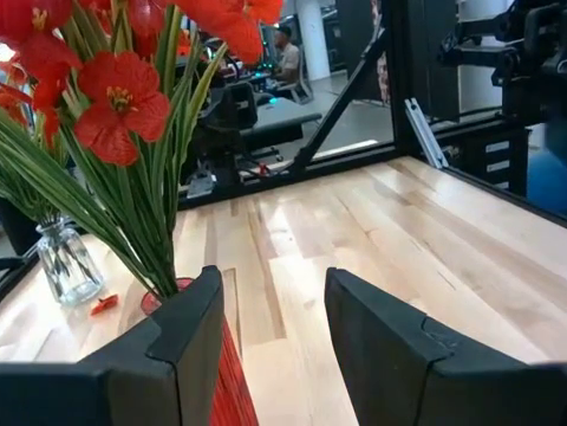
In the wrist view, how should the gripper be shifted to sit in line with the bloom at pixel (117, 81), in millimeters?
left by 51 millimeters, up by 54 millimeters
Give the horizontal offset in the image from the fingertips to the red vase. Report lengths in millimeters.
left by 16 millimeters
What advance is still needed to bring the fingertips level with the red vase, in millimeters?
82 millimeters
